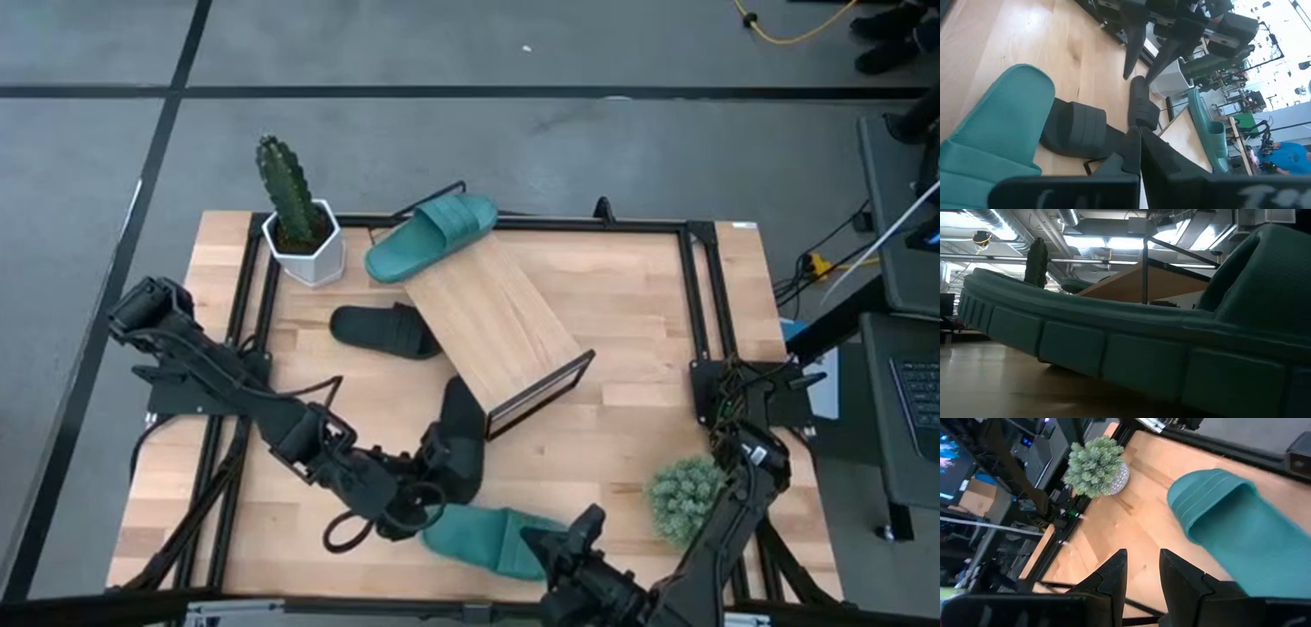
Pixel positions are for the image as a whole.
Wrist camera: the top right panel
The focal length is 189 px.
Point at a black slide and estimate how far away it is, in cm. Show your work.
Position in the image: (1076, 130)
Edges: (1076, 158), (1090, 106)
Size in pixels = sqrt((1090 - 1076)^2 + (158 - 106)^2) = 54 px
Physical size ≈ 9.2 cm
Depth = focal length * physical size / size in pixels = 189 * 9.2 / 54 = 32.2 cm
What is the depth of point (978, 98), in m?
0.249
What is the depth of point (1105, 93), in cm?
46.4
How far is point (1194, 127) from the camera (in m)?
0.468
